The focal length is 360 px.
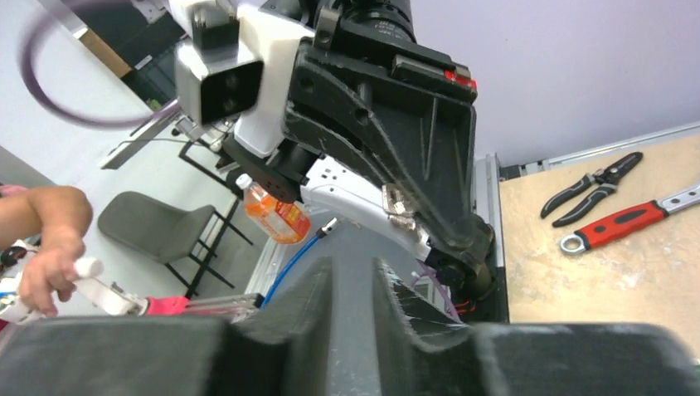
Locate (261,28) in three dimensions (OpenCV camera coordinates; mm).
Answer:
(-46, -89, 191)

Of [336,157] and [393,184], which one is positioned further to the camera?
[336,157]

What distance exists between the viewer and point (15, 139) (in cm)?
205.2

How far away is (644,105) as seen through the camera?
0.576 m

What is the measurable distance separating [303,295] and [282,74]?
0.148 metres

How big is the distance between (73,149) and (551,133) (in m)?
2.645

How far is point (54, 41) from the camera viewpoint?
229.4cm

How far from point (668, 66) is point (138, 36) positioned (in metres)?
1.145

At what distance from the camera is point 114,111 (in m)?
2.496

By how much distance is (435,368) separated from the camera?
0.172 feet

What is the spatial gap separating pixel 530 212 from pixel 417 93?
48.5 cm

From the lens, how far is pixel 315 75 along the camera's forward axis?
0.178 meters

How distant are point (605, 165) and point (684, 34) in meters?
0.200

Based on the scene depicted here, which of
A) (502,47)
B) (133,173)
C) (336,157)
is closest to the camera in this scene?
(336,157)

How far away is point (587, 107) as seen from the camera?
60.1 cm

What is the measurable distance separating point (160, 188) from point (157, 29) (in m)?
1.916

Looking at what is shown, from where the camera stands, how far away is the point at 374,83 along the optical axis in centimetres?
18.5

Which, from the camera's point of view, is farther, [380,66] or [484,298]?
[484,298]

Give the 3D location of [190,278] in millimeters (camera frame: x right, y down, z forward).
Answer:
(-1159, 585, 2622)

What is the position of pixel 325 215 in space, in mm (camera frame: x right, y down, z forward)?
(-60, 44, 898)

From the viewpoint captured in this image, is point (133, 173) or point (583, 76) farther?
point (133, 173)

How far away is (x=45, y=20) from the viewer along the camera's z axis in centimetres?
227.6

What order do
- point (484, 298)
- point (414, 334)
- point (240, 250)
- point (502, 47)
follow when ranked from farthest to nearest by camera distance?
point (240, 250) > point (502, 47) > point (484, 298) > point (414, 334)
